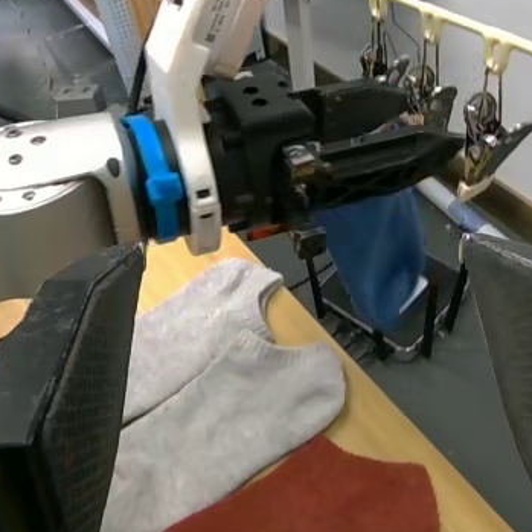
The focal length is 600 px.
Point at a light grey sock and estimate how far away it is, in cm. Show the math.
Pixel: (264, 398)
Opposite edges: (181, 390), (243, 481)
Span in the image = sqrt((243 - 181)^2 + (481 - 390)^2) = 110 px
Actual span ≈ 7.2 cm
Depth = focal length * actual span / span in the image = 600 * 7.2 / 110 = 39.3 cm
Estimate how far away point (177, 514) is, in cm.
34.9
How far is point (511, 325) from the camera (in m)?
0.09
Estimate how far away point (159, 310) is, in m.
0.46
